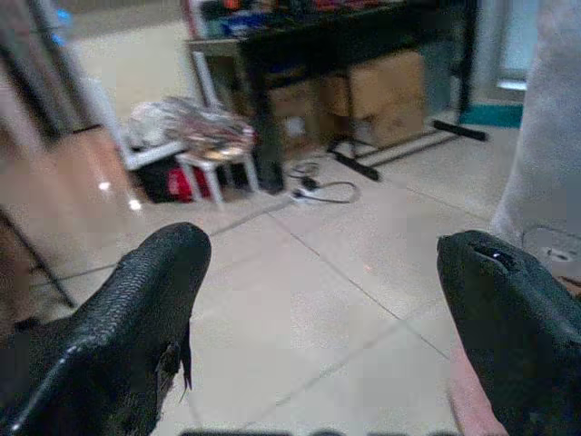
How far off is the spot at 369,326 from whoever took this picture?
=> Approx. 101.2 centimetres.
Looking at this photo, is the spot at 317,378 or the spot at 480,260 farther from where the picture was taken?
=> The spot at 317,378.
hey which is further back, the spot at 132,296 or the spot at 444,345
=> The spot at 444,345.
